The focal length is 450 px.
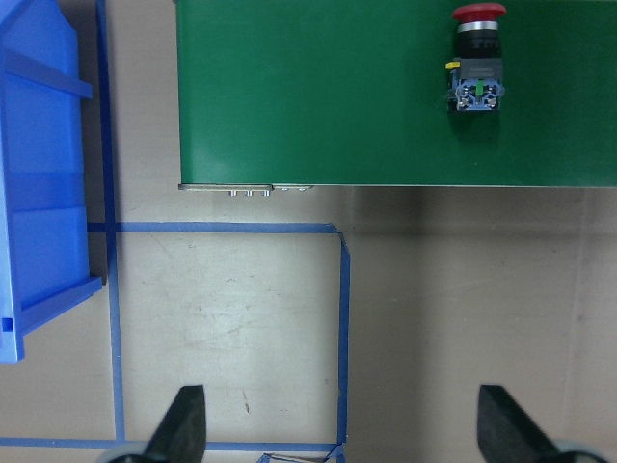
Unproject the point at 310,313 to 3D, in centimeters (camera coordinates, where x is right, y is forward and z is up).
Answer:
(0.0, 46.7, -8.4)

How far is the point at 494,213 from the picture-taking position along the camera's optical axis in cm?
45.1

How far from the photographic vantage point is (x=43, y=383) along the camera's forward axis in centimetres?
47.8

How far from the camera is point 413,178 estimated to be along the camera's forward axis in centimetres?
37.7

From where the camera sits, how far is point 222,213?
1.488ft

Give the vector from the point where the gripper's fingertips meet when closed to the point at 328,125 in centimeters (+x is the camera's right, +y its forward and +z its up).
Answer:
(0.2, 21.3, 14.7)

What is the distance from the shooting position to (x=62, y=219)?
1.333 feet

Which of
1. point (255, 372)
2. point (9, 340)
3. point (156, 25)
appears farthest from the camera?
point (255, 372)

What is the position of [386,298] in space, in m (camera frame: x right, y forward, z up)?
(0.078, 0.464, -0.068)

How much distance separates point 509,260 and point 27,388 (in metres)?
0.53

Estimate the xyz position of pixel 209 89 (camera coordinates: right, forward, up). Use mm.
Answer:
(-84, 370, 119)

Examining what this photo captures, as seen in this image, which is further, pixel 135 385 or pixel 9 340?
pixel 135 385

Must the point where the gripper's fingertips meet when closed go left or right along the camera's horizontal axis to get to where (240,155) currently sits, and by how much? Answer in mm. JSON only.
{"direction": "left", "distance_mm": 72}

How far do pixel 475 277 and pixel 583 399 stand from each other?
0.18 m

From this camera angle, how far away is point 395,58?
1.201 ft

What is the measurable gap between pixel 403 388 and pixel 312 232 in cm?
19.3

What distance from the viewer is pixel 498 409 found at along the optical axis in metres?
0.13

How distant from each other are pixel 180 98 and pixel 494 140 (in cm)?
26.4

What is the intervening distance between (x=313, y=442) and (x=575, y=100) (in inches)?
16.37

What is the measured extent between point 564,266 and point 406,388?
0.676 feet

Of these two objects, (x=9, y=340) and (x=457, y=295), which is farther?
(x=457, y=295)

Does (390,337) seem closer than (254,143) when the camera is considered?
No

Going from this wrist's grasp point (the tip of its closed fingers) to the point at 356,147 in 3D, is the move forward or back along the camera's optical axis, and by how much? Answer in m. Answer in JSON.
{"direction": "forward", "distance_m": 0.215}

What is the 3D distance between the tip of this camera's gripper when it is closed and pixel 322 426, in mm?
356

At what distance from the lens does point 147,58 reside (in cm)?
43.4

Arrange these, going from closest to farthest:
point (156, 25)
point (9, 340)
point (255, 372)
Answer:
point (9, 340)
point (156, 25)
point (255, 372)

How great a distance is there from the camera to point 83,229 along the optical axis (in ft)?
1.46
